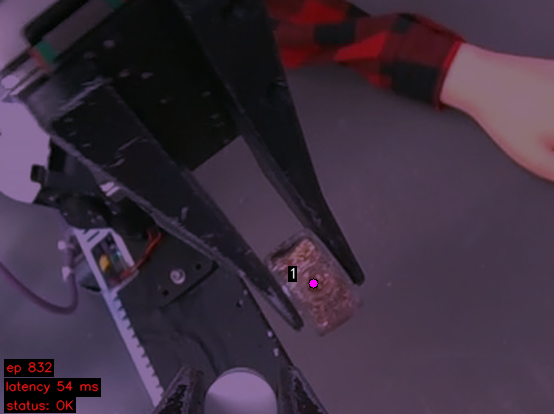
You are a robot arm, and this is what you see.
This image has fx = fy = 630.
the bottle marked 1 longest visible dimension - 34 mm
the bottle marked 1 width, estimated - 19 mm
